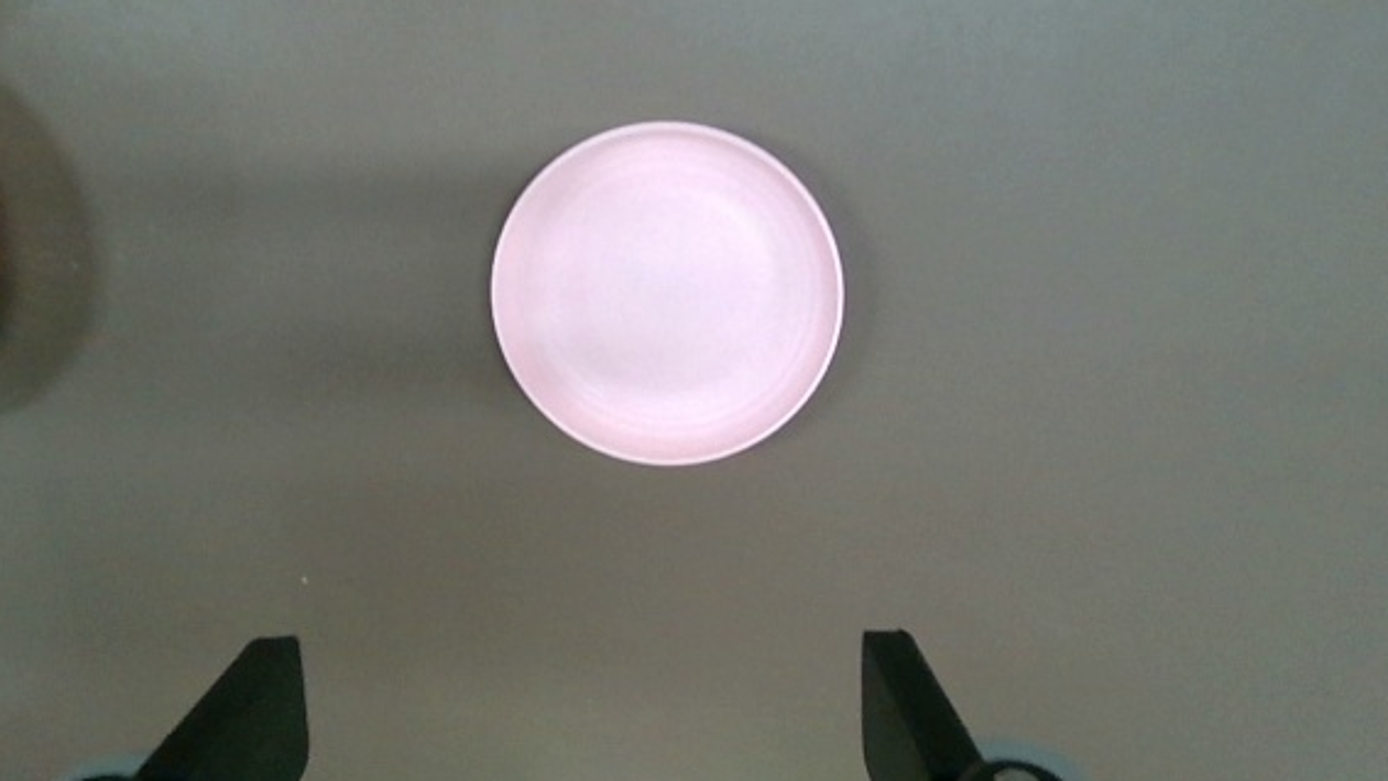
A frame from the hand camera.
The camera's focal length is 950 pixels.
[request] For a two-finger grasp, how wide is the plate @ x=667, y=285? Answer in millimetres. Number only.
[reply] 197
